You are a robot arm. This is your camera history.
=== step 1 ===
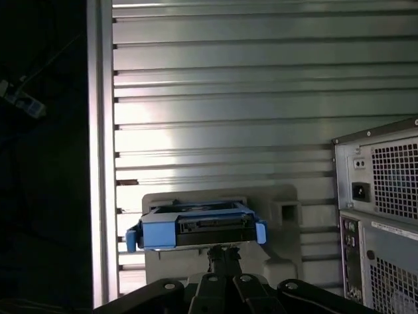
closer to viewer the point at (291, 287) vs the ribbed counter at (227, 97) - the point at (291, 287)
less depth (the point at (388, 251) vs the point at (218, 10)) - the point at (388, 251)
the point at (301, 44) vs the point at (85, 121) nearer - the point at (301, 44)
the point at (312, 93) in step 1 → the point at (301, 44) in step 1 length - 8 cm
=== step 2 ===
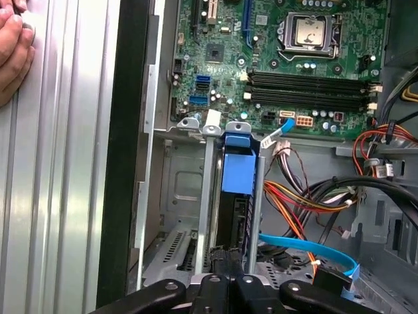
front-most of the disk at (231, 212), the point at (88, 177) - the disk at (231, 212)
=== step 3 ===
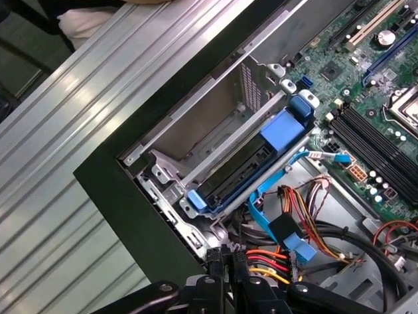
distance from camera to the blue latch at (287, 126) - 20 cm
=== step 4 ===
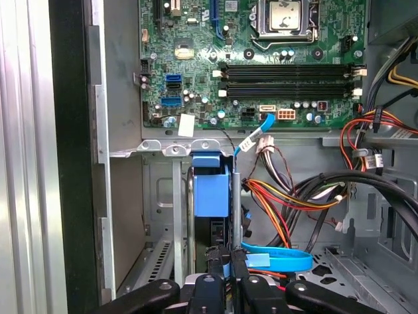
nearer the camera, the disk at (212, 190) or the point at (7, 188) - the disk at (212, 190)
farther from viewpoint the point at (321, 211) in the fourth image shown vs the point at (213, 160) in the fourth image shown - the point at (321, 211) in the fourth image shown
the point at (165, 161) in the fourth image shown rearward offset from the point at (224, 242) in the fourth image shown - 15 cm
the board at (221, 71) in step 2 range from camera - 32 cm
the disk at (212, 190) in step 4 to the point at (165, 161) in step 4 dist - 17 cm
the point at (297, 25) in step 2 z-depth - 31 cm
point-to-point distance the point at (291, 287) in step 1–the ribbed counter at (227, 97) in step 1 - 31 cm
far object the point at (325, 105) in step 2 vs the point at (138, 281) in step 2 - the point at (325, 105) in step 2
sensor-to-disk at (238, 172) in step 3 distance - 20 cm
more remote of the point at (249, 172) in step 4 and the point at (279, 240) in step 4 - the point at (249, 172) in step 4
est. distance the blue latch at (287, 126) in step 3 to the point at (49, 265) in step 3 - 40 cm
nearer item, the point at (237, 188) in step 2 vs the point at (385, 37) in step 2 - the point at (237, 188) in step 2
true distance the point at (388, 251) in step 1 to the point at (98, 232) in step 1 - 36 cm
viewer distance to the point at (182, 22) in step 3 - 41 cm
